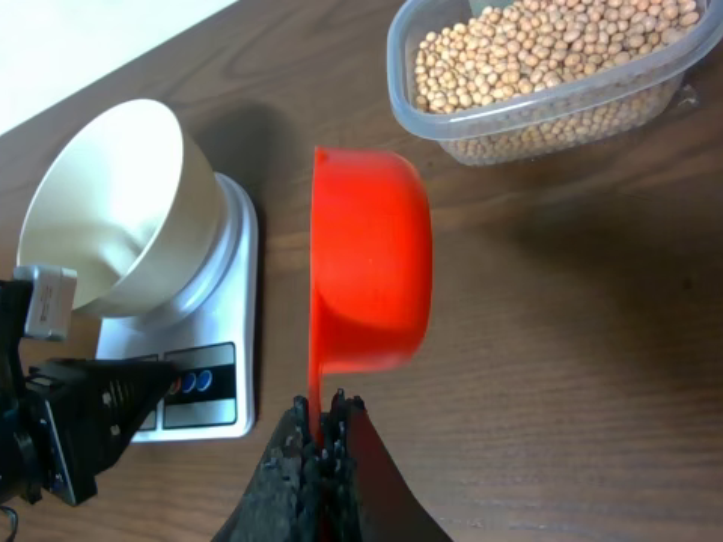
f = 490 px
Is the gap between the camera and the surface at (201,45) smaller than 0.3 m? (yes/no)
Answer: no
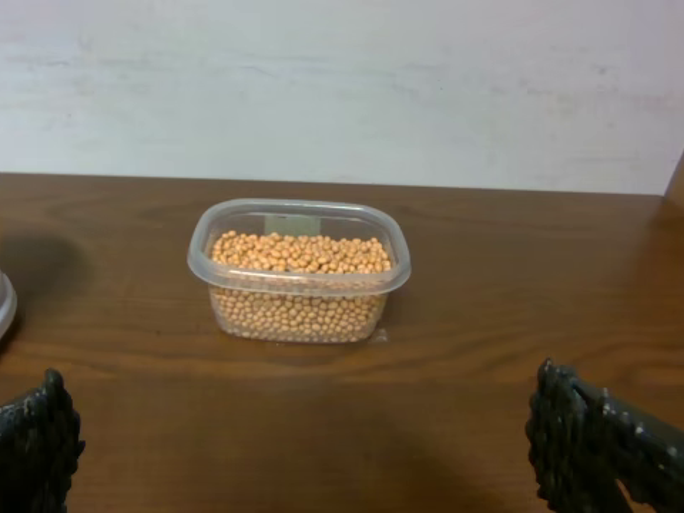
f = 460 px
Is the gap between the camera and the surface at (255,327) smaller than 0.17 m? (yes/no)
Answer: no
